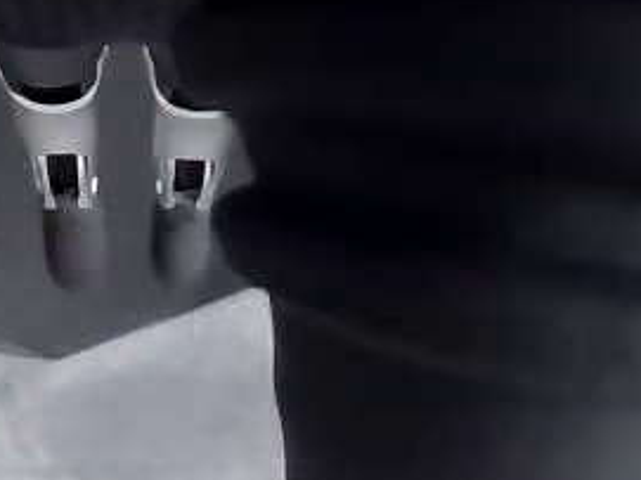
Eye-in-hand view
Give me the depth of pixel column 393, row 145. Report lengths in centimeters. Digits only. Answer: 5.6
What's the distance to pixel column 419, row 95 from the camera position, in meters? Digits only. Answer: 0.053
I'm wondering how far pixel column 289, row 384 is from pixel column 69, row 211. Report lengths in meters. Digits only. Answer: 0.116
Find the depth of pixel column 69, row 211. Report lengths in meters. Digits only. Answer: 0.173
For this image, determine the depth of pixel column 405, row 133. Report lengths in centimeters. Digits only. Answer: 5.5
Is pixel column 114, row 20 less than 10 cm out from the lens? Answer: Yes
